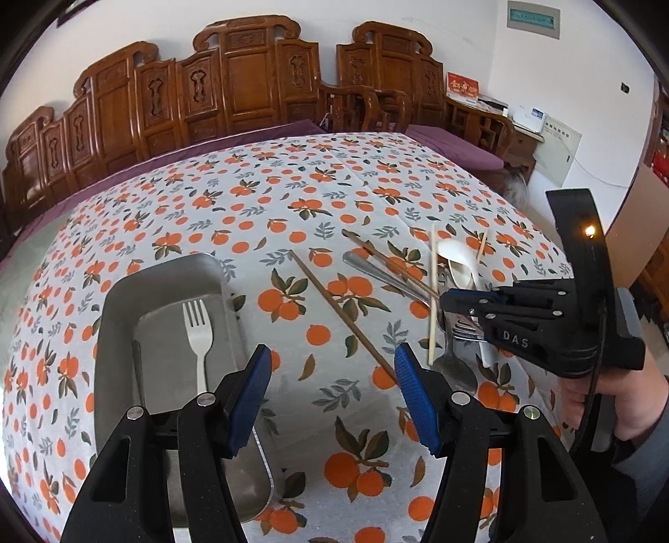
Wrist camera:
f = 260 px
From the camera, the surface at (495,168) is more distant than the surface at (113,314) by 770 millimetres.
From the camera, the surface at (138,162) is more distant than the surface at (126,331) by 689 millimetres.
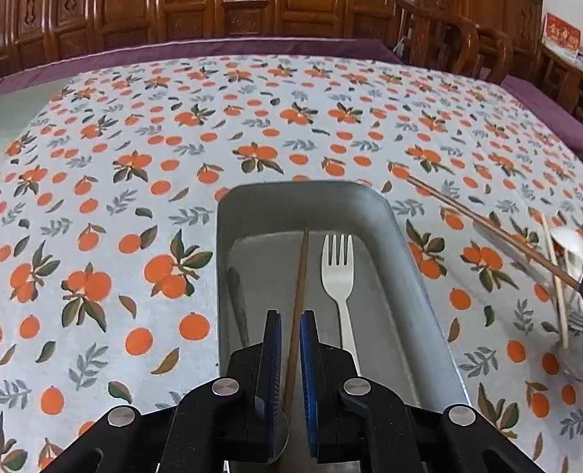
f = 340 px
From the camera, the surface at (81,398) is more distant than the surface at (333,432) by 110 millimetres.
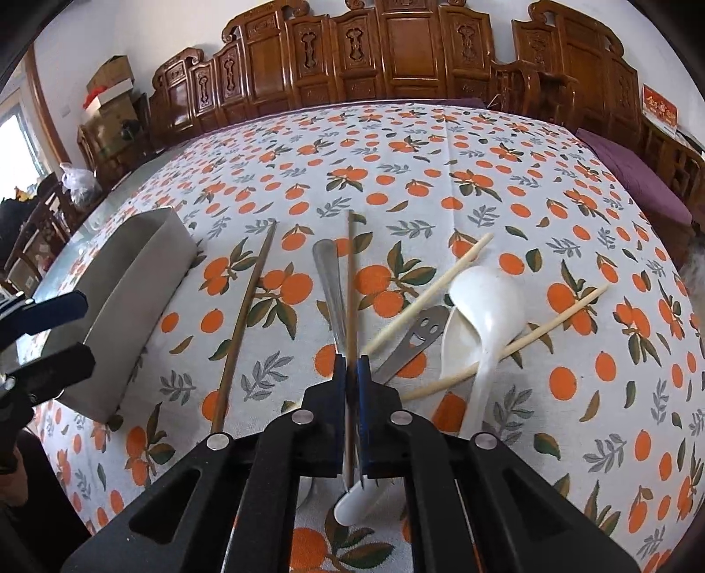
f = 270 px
From the camera, the surface at (186,149) is more distant than the surface at (167,386) by 450 millimetres.
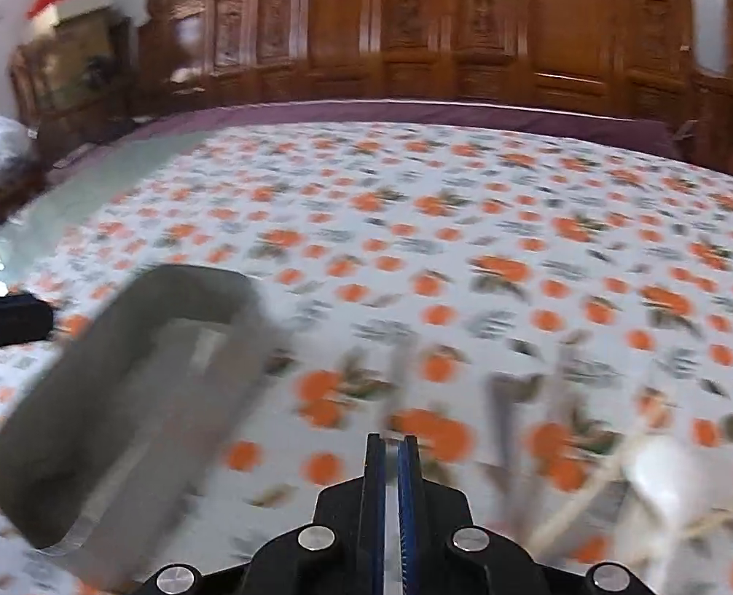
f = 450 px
From the camera, the surface at (503,390) is more distant than the surface at (162,532) by 53 millimetres.
